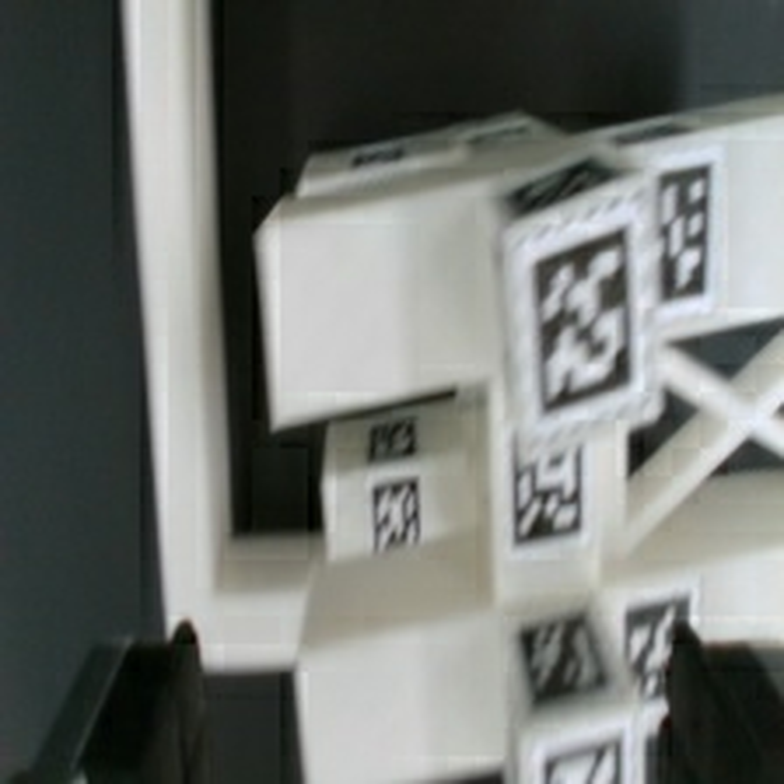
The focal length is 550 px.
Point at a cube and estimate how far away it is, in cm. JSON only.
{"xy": [414, 474], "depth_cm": 23.2}
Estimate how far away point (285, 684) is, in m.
0.281
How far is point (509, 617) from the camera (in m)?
0.162
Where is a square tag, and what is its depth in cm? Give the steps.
Position in the image: (561, 656)
Edges: (527, 668), (598, 649)
Span in pixels = √((598 - 527)² + (668 - 649)²) = 73 px
True span ≈ 1.9 cm
Depth = focal length × true span / span in pixels = 550 × 1.9 / 73 = 14.3 cm
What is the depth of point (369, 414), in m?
0.258
